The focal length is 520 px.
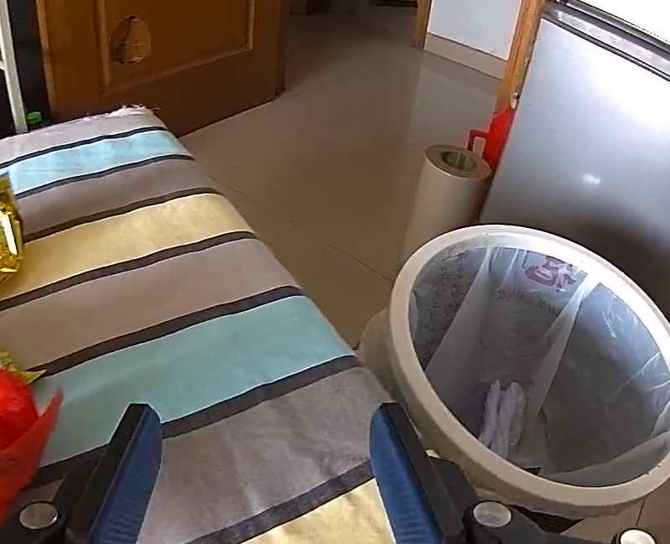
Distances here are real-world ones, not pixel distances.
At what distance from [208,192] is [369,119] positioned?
141.2 centimetres

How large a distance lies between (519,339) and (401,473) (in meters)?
0.389

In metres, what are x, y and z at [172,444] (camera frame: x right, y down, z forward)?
(-0.063, 0.068, 0.187)

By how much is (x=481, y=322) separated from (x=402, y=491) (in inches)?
14.22

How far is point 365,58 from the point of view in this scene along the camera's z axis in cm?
215.6

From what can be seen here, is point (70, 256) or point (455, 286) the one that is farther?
point (455, 286)

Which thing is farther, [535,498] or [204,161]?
[204,161]

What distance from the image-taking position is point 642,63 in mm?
501

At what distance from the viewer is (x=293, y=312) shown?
25.1 centimetres

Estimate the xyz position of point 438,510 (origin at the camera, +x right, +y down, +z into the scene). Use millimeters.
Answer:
(19, 41, 81)

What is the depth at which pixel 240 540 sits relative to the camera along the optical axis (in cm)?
16.3

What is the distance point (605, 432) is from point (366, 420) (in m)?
0.293

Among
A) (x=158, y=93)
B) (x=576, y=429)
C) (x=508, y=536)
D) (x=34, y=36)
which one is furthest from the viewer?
(x=158, y=93)

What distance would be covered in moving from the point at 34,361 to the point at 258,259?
129 millimetres

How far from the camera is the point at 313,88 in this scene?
1.775m

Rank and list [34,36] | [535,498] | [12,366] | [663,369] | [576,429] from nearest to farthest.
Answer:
[12,366]
[535,498]
[663,369]
[576,429]
[34,36]

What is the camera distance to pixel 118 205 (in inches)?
11.62

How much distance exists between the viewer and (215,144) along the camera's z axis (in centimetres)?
137.8

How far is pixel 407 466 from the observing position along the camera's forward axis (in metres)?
0.096

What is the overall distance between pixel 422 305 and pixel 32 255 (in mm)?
275

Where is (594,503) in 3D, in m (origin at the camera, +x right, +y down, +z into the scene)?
(0.145, 0.122, 0.234)

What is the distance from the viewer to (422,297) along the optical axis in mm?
381

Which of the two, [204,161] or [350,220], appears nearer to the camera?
[350,220]
